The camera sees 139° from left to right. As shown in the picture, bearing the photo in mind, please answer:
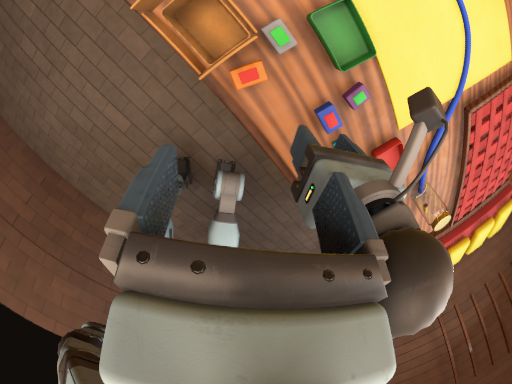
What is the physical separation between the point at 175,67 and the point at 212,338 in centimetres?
122.1

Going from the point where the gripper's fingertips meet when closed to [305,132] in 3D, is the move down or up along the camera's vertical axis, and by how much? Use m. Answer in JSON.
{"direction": "up", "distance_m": 0.056}

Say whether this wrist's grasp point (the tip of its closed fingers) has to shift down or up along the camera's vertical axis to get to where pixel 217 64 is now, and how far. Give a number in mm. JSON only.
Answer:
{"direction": "up", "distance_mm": 148}

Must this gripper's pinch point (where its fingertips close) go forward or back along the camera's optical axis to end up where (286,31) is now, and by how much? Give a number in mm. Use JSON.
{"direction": "forward", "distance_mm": 184}

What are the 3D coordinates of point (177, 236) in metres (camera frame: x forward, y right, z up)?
(1.921, -0.761, -0.431)

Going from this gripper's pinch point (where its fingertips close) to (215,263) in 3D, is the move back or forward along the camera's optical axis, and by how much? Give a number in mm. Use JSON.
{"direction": "back", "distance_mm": 70}

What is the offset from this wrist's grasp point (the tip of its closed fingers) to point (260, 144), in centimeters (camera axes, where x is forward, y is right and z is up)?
(45.1, 1.5, 12.7)

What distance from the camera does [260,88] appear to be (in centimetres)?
41.8

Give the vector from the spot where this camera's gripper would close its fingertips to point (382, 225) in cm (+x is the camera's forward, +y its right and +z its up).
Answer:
(0.3, 9.4, -3.1)

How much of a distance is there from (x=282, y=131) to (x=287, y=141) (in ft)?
0.10

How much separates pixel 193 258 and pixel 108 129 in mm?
1501

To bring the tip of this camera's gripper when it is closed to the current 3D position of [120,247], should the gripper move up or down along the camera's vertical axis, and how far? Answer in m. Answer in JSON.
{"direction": "down", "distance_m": 0.027}

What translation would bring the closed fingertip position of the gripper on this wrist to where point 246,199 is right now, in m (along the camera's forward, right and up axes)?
(1.514, -0.072, -0.065)

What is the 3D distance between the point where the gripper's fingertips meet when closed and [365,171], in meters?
0.10

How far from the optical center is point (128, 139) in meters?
1.20

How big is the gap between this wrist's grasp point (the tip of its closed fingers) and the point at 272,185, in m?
1.44

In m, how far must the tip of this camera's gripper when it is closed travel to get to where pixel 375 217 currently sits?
0.09

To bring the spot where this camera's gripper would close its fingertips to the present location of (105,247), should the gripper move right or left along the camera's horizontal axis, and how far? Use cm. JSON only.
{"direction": "left", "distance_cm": 5.3}

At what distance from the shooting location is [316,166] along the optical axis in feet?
0.52

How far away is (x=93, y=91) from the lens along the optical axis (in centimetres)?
93.4
